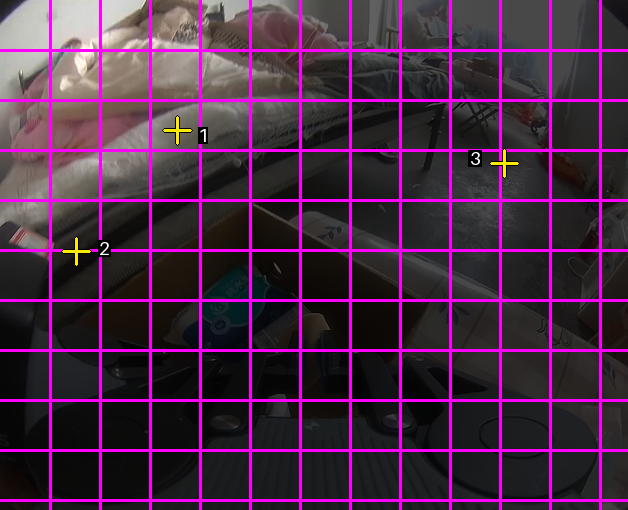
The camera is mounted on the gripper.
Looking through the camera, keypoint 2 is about 43.4 cm away.
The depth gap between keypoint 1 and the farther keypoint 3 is 106.9 cm.
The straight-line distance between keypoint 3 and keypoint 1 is 186.2 cm.
